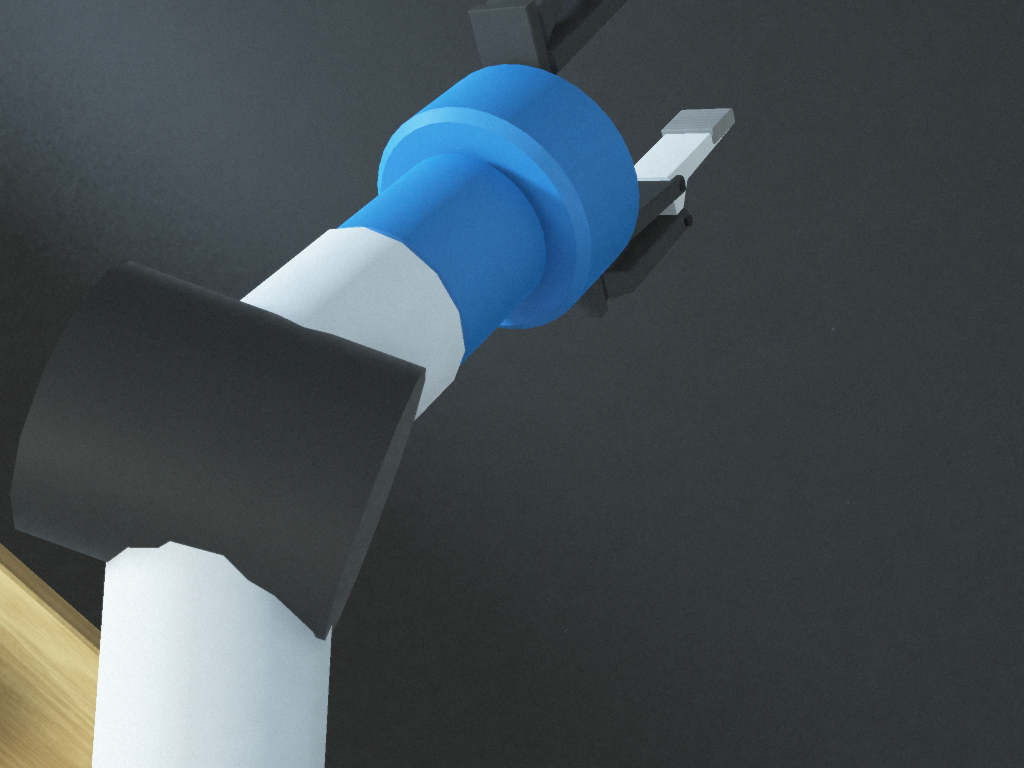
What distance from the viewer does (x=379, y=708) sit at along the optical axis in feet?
4.466

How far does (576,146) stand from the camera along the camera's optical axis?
0.427m

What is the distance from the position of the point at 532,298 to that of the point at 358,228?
78 mm

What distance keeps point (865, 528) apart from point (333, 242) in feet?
3.492

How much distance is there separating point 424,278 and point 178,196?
1.031 meters

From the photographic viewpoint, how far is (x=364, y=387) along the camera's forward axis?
336 millimetres

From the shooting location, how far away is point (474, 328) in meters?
0.403

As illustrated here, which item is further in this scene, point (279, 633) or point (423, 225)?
point (423, 225)

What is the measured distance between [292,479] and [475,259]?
105 millimetres

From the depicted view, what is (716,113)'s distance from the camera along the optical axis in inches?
22.50

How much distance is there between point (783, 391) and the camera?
4.460 ft

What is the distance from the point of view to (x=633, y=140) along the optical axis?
135.8cm

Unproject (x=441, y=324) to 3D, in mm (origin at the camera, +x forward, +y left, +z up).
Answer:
(384, 19, 16)

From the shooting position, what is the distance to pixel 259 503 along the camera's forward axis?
0.323 metres

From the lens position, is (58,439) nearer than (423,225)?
Yes

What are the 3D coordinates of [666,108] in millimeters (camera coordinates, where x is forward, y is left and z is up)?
(1358, -150, 267)

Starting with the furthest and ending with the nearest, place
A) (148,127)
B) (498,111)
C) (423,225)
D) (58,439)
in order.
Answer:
1. (148,127)
2. (498,111)
3. (423,225)
4. (58,439)

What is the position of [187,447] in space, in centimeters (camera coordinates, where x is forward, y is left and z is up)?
(32.3, 7.5, -1.5)

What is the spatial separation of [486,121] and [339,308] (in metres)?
0.090

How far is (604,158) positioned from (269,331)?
14.0cm

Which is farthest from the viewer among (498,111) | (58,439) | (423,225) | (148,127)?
(148,127)

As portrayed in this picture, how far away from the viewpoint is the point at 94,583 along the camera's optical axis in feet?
4.463
